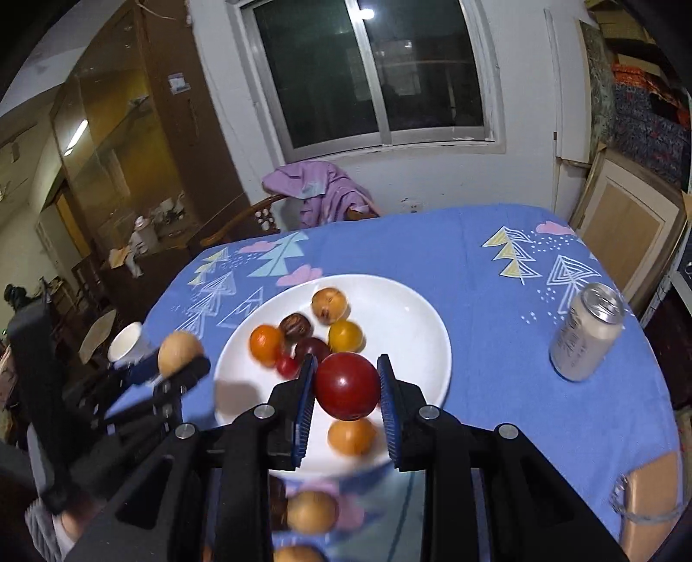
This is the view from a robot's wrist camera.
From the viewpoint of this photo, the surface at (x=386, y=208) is 51.7 in away.
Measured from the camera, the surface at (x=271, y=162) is 48.5 in away.
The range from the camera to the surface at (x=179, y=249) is 37.7 in.
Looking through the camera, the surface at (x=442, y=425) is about 2.8 in away.
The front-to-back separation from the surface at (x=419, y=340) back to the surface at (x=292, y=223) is 43.7 in.
